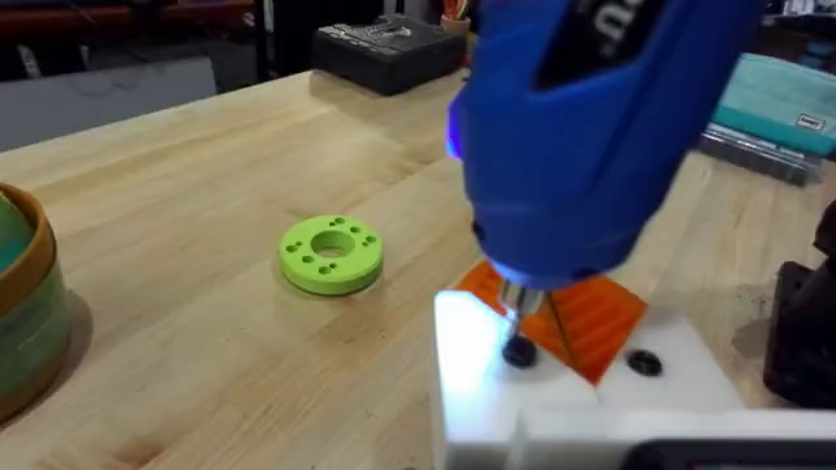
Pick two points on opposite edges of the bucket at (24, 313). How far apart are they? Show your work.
Physical size ≈ 11.7 cm
Edge pixels: (37, 201), (37, 397)
Size in the image = 397 - 201 = 196 px
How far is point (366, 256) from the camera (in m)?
0.402
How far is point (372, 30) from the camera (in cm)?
79.7
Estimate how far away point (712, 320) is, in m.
0.424
